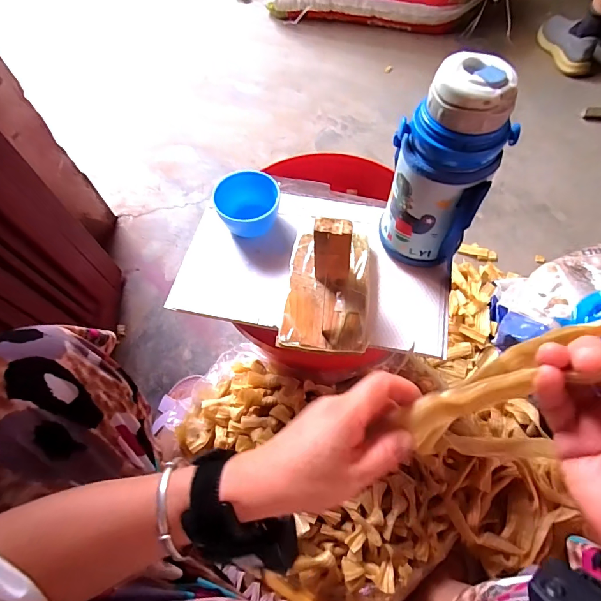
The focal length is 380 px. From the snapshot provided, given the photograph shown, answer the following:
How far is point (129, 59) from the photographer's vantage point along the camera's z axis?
3.720ft

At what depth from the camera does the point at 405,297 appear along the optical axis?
424 millimetres

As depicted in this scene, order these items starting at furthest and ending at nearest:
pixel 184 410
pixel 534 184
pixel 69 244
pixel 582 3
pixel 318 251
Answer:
pixel 582 3 > pixel 534 184 > pixel 69 244 > pixel 184 410 > pixel 318 251

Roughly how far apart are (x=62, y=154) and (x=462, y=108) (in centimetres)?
78.8

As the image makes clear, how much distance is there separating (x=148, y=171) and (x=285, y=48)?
677mm

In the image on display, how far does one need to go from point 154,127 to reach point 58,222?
0.521m

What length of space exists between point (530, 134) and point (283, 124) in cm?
66.0

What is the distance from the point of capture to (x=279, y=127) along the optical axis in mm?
1068

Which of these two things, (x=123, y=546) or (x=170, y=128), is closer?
(x=123, y=546)

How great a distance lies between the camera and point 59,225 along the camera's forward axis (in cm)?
67.7

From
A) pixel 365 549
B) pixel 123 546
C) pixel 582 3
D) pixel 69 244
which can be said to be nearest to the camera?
pixel 123 546

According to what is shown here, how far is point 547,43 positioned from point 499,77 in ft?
4.163

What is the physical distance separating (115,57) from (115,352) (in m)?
0.915

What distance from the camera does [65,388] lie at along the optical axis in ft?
1.113

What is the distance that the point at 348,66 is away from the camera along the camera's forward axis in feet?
4.063

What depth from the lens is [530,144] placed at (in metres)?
0.975

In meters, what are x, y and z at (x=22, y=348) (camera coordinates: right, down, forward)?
(-0.247, 0.042, 0.333)

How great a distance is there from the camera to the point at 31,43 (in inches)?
41.14

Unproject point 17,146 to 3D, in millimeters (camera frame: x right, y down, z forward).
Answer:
(-490, -267, 650)

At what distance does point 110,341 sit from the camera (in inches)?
19.22

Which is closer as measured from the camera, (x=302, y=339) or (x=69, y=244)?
(x=302, y=339)

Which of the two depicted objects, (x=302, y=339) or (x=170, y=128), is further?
(x=170, y=128)

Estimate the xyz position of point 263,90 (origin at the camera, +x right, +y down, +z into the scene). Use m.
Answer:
(-0.116, -0.666, 1.190)
